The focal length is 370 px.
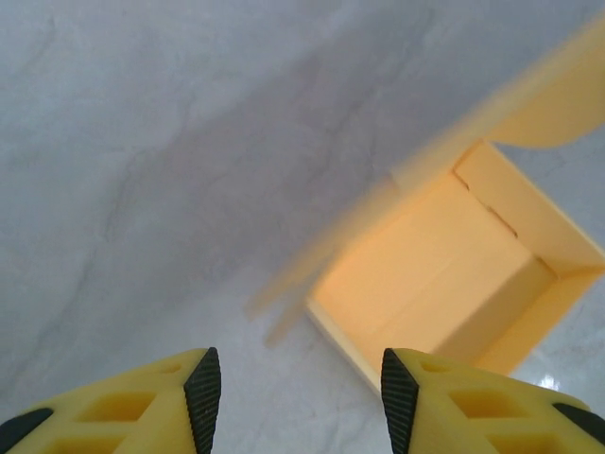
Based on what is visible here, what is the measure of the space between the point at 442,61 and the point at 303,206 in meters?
0.170

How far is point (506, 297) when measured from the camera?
0.792 feet

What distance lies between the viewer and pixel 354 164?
0.269m

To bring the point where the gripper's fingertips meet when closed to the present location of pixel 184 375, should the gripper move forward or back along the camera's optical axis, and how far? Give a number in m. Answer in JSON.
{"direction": "back", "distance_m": 0.018}

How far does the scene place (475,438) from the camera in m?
0.054

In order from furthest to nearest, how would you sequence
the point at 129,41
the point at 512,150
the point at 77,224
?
the point at 129,41 → the point at 512,150 → the point at 77,224

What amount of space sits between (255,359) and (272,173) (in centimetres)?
12.6

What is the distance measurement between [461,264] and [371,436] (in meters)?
0.123

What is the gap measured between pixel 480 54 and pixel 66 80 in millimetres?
331

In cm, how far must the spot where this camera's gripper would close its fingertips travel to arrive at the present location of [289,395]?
14.4

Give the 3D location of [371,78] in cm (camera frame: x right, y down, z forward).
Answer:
(5.9, -11.9, 29.2)

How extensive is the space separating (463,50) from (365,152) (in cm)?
13.0

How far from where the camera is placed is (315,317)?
22.5 cm

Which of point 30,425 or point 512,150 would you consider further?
point 512,150

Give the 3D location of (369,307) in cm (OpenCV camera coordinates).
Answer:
(4.6, 5.1, 23.7)

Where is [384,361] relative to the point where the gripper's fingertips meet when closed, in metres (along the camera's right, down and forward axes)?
(0.021, -0.001, 0.001)

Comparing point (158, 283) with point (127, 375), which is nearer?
point (127, 375)

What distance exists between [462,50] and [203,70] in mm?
212

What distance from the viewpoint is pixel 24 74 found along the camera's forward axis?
28.5 centimetres

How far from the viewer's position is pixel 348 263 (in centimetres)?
24.6

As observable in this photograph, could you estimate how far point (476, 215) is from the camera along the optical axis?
259mm

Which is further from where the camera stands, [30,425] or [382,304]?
[382,304]

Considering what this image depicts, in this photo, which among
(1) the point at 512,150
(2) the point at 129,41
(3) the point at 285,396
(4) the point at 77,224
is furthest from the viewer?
(2) the point at 129,41

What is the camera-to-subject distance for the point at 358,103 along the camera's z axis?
0.285 metres

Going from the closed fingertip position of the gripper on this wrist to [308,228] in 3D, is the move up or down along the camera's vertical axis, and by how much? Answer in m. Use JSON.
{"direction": "up", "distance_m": 0.035}

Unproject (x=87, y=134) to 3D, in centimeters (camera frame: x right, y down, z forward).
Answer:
(-15.4, -6.9, 27.0)

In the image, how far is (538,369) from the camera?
228 millimetres
